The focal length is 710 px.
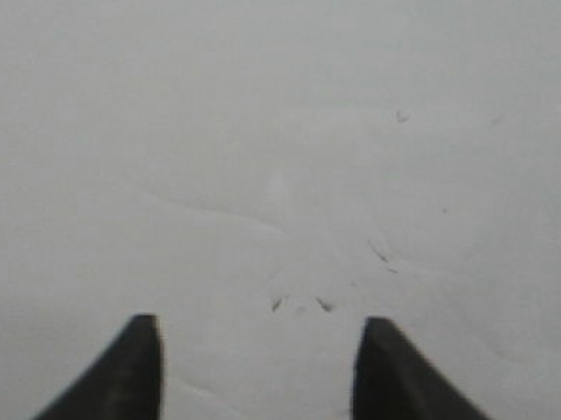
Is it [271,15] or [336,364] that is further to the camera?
[336,364]

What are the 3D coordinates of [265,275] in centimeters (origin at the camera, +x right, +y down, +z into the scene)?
(-0.5, 2.3, 25.7)

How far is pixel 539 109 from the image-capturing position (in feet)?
0.786

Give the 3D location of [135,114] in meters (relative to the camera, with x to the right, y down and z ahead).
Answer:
(-0.048, -0.032, 0.234)

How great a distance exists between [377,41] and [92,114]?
96 millimetres

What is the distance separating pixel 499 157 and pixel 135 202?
0.409 feet

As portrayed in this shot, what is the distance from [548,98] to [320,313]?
10.8cm

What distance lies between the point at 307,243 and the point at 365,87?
0.191 feet

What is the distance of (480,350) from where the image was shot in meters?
0.272

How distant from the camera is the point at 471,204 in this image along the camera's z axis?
250mm

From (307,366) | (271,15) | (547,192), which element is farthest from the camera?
(307,366)

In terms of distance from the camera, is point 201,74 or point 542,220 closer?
point 201,74

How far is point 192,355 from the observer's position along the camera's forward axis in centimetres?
26.7

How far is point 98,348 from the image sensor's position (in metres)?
0.265

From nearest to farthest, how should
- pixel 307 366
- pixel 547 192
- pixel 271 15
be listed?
pixel 271 15 → pixel 547 192 → pixel 307 366

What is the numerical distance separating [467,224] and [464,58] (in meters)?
0.058

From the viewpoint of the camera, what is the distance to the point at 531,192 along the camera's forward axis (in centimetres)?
25.0

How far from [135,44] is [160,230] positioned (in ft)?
0.212

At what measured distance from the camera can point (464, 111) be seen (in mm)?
239

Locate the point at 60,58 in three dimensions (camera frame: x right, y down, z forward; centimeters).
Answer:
(-7.1, -4.9, 22.7)

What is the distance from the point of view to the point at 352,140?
9.47 inches

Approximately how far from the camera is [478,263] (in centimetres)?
25.9

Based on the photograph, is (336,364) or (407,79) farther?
(336,364)
